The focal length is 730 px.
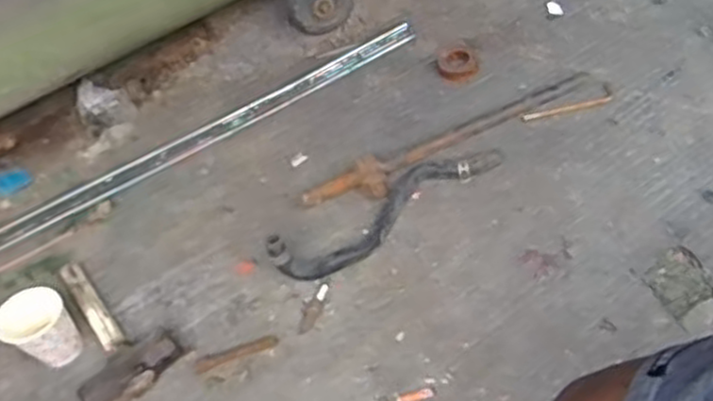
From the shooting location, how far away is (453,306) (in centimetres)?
97.4

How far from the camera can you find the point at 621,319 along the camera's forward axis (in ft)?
2.999

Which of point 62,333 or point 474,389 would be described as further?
point 62,333

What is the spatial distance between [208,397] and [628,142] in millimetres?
663

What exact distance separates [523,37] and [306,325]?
582 millimetres

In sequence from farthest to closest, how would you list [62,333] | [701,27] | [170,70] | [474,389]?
[170,70], [701,27], [62,333], [474,389]

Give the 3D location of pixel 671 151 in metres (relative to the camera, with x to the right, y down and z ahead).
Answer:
(0.473, -0.071, 1.031)

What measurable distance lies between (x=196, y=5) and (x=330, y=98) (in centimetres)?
24.0

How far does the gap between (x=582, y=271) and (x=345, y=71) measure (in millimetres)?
519

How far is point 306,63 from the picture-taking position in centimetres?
126.7

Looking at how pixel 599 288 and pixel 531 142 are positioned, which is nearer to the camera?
pixel 599 288

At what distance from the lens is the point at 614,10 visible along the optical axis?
1.193 meters

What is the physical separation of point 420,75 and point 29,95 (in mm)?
554

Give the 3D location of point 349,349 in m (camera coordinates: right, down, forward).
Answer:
(-0.001, 0.186, 0.974)

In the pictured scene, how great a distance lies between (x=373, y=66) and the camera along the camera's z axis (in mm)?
1234

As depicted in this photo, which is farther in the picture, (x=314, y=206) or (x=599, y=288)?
(x=314, y=206)

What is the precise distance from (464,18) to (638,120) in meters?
0.361

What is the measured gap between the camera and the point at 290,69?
4.196 ft

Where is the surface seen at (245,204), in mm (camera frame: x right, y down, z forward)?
(-149, 2, 1122)

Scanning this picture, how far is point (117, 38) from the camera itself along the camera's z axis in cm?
113.1

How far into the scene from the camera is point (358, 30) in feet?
4.231

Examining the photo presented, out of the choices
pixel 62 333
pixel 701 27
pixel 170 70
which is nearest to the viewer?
pixel 62 333

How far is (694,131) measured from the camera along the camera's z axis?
104.4 centimetres
